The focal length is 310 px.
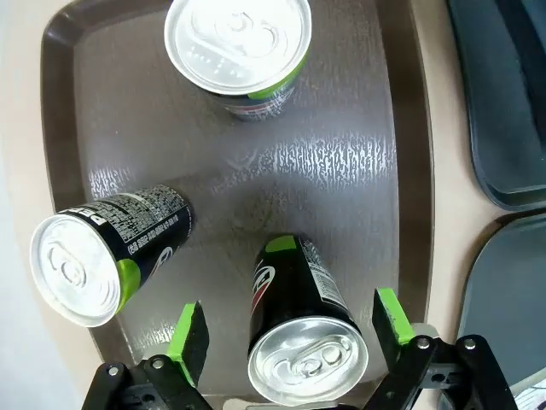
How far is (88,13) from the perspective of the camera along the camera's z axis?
0.590 feet

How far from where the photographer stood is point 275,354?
0.116m

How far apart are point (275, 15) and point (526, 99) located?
26.3 centimetres

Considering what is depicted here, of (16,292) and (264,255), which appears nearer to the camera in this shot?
(264,255)

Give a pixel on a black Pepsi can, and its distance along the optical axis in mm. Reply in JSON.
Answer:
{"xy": [303, 337], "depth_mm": 116}

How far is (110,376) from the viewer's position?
3.24 inches

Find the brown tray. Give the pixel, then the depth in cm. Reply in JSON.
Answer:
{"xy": [341, 171], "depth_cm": 22.0}

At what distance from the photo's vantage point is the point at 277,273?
0.530 feet

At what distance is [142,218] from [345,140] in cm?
14.7

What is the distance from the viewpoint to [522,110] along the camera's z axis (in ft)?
0.678

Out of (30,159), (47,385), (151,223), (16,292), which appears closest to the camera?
(151,223)

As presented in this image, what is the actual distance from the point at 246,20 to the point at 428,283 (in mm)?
218

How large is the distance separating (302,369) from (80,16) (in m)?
0.285

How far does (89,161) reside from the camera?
0.218 meters

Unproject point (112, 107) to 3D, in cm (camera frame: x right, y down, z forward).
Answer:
(-12.5, -7.9, 20.9)

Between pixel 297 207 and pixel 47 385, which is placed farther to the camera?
pixel 47 385

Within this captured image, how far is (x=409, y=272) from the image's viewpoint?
23.2 cm

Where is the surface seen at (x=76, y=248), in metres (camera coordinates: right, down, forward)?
(-0.082, 0.016, 0.110)

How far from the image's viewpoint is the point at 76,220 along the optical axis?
108 millimetres
